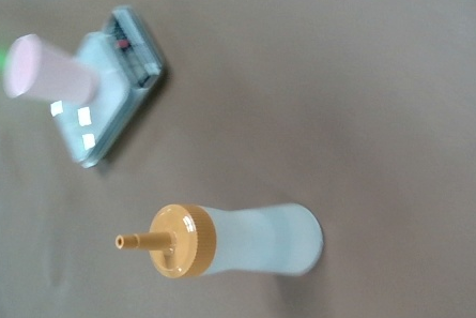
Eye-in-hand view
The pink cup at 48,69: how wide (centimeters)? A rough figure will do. 7 cm
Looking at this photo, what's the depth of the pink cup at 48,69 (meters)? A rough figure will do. 0.51 m
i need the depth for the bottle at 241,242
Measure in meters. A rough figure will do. 0.31 m
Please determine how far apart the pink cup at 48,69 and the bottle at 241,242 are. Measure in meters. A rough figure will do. 0.39 m
